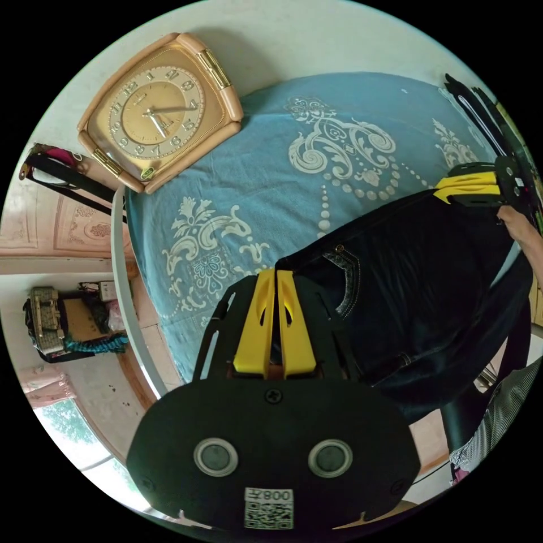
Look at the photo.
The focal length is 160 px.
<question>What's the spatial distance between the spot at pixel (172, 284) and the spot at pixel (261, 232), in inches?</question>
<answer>Approximately 12.3 in.</answer>
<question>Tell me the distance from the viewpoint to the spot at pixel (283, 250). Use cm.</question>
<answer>Approximately 34.5 cm.</answer>
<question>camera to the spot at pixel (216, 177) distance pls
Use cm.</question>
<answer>Approximately 37.7 cm.</answer>
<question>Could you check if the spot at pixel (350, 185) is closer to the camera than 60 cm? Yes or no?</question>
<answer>Yes.</answer>
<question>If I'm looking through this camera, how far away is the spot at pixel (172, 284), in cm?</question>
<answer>Approximately 42.3 cm.</answer>
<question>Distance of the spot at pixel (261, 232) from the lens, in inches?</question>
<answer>Approximately 14.0 in.</answer>
